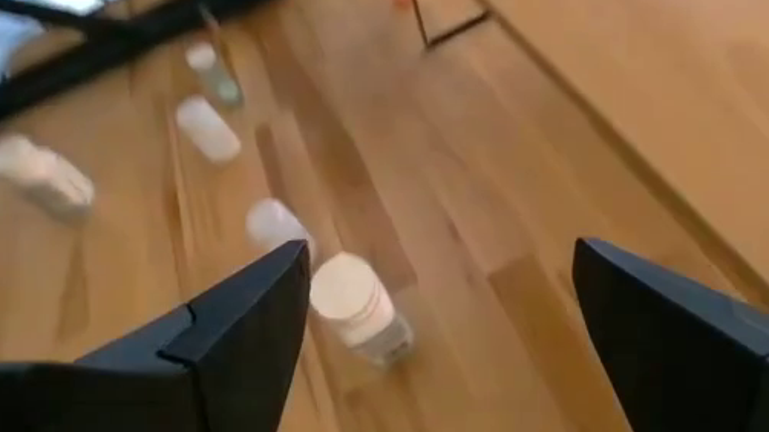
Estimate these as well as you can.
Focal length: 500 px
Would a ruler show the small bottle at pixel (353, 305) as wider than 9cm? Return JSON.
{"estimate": false}

